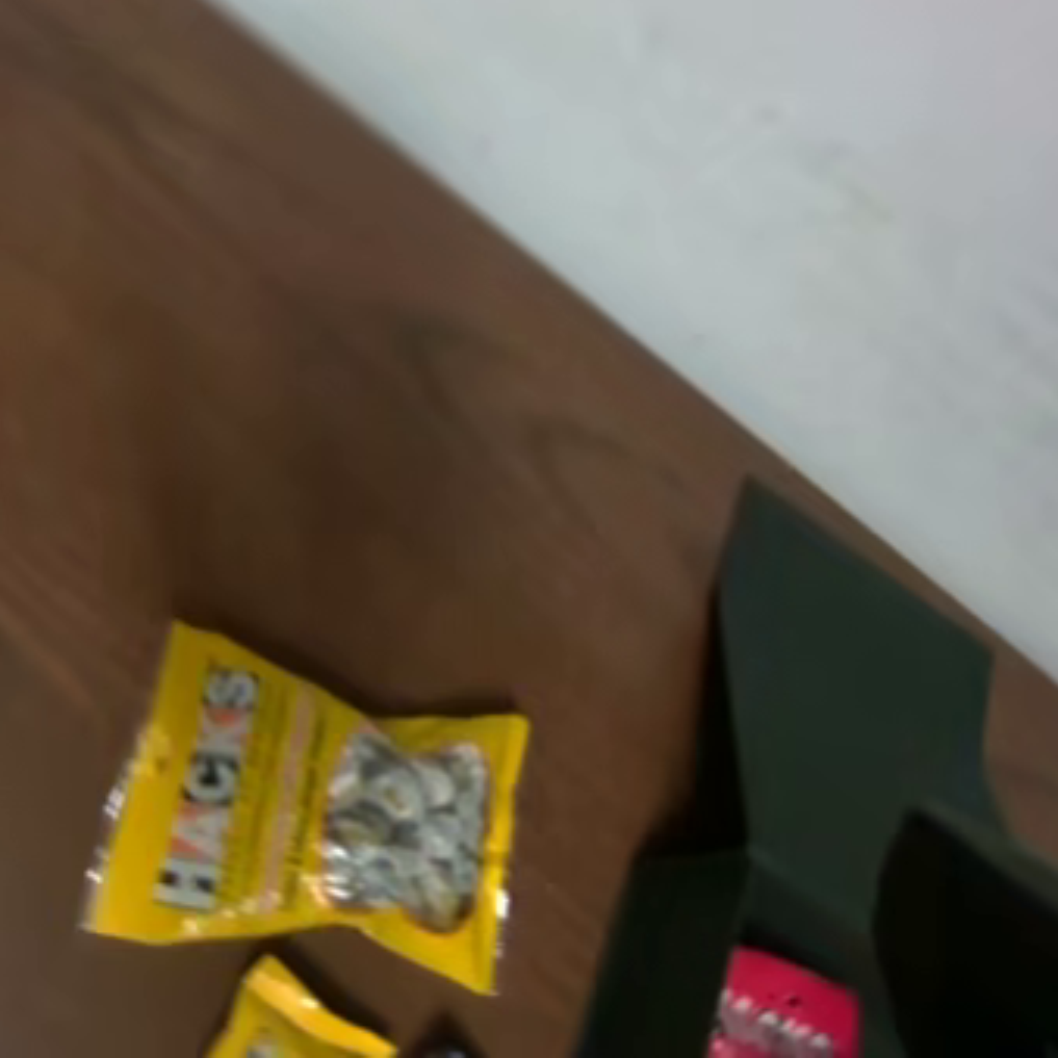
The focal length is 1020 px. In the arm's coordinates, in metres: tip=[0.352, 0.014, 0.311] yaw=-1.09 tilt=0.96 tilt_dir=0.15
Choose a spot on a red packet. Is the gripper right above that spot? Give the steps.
Red packet: at (772, 1015)
Going straight down, the gripper lands at: (15, 923)
Error right in the picture ≈ 0.302 m
Error up in the picture ≈ -0.030 m
Picture right, in the arm's axes = (cos(yaw), sin(yaw)) = (cos(-1.09), sin(-1.09)) = (0.462, -0.887)
Picture up, in the arm's axes = (-sin(yaw), cos(yaw)) = (0.887, 0.462)
Move = error right · picture right + error up · picture up = 0.302 · (0.462, -0.887) + (-0.030) · (0.887, 0.462) = (0.113, -0.282) m
New position = tip + move = (0.352, 0.014) + (0.113, -0.282) = (0.465, -0.268) m
Distance to move = √(0.113² + (-0.282)²) = 0.304 m
Lined up (within 0.02 m)? 0.304 ≥ 0.02, so no
